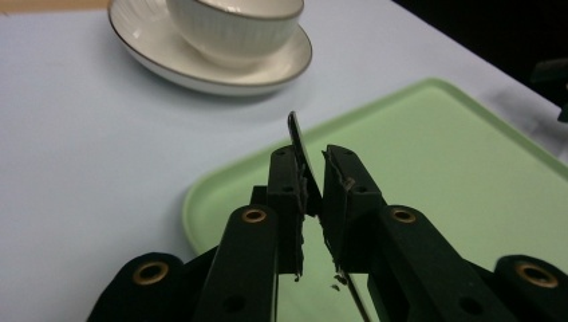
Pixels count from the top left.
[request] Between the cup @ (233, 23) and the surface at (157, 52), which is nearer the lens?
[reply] The cup @ (233, 23).
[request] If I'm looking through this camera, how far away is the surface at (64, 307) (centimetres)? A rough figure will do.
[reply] Around 13 cm.
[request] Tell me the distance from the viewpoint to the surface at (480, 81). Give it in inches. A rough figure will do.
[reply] Around 18 in.
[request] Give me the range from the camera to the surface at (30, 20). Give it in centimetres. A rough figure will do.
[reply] Around 25 cm.
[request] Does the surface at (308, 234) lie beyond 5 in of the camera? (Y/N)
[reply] Y.
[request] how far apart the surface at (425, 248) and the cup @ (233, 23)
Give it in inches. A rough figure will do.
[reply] Around 8 in.
